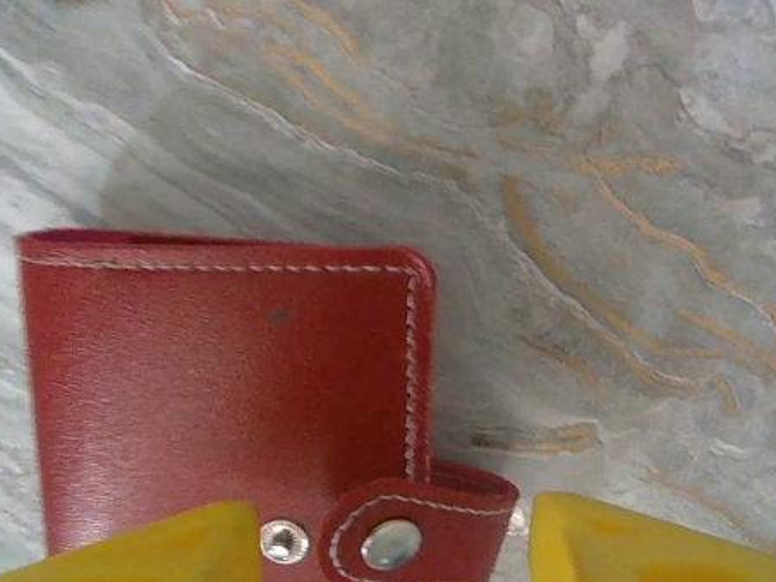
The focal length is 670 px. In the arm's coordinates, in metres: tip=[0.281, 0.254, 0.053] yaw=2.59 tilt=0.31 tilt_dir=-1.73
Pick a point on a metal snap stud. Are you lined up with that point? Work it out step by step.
Metal snap stud: pixel (392, 545)
Spot straight below the gripper: (406, 484)
Offset right in the picture ~ -0.002 m
Offset up in the picture ~ -0.010 m
Picture right, in the arm's axes = (cos(yaw), sin(yaw)) = (cos(2.59), sin(2.59)) = (-0.852, 0.524)
Picture up, in the arm's axes = (-sin(yaw), cos(yaw)) = (-0.524, -0.852)
Move = offset right * picture right + offset up * picture up = -0.002 * (-0.852, 0.524) + (-0.010) * (-0.524, -0.852) = (0.007, 0.007) m
Target = tip + move = (0.281, 0.254) + (0.007, 0.007) = (0.288, 0.261) m
Length of the move = sqrt(0.007**2 + 0.007**2) = 0.010 m
Lined up (within 0.02 m)? 0.010 < 0.02, so yes
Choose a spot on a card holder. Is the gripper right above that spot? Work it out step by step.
Card holder: pixel (208, 368)
Spot straight below the gripper: (406, 484)
Offset right in the picture ~ -0.032 m
Offset up in the picture ~ 0.018 m
Picture right, in the arm's axes = (cos(yaw), sin(yaw)) = (cos(2.59), sin(2.59)) = (-0.852, 0.524)
Picture up, in the arm's axes = (-sin(yaw), cos(yaw)) = (-0.524, -0.852)
Move = offset right * picture right + offset up * picture up = -0.032 * (-0.852, 0.524) + 0.018 * (-0.524, -0.852) = (0.018, -0.032) m
Target = tip + move = (0.281, 0.254) + (0.018, -0.032) = (0.299, 0.222) m
Length of the move = sqrt(0.018**2 + (-0.032)**2) = 0.037 m
Lined up (within 0.02 m)? 0.037 >= 0.02, so no
